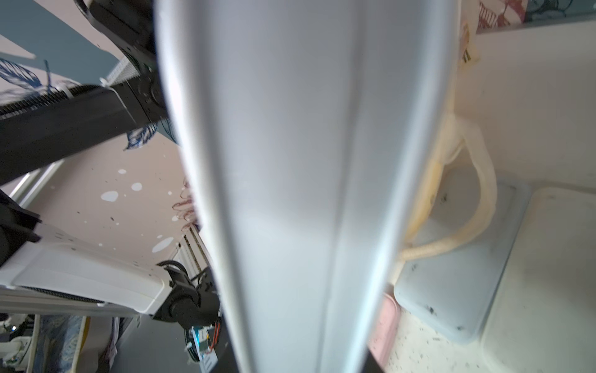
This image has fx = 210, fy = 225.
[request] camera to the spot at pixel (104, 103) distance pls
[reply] I'd say 267 millimetres.
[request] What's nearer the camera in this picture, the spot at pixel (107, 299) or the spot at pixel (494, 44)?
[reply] The spot at pixel (107, 299) is closer.
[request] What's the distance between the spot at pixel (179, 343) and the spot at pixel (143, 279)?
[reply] Estimated: 271 millimetres.
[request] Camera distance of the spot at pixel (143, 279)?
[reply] Looks like 335 millimetres.
